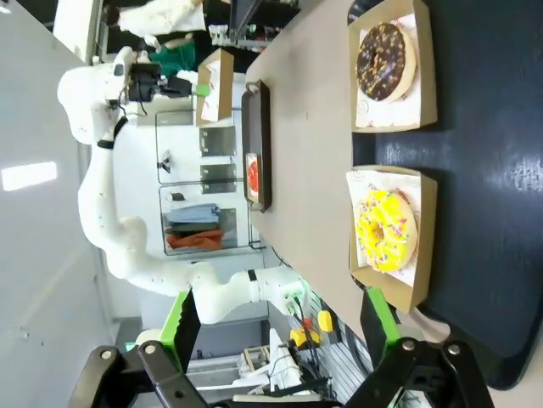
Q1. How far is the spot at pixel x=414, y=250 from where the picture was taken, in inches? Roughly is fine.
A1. 12 inches

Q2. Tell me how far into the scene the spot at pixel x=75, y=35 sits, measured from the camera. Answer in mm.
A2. 2936 millimetres

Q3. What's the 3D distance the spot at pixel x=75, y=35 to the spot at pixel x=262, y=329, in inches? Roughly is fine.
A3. 201 inches

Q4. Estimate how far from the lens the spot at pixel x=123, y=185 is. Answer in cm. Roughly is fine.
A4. 401 centimetres

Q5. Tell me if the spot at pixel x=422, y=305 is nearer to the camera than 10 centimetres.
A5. No

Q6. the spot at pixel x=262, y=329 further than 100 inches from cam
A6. Yes

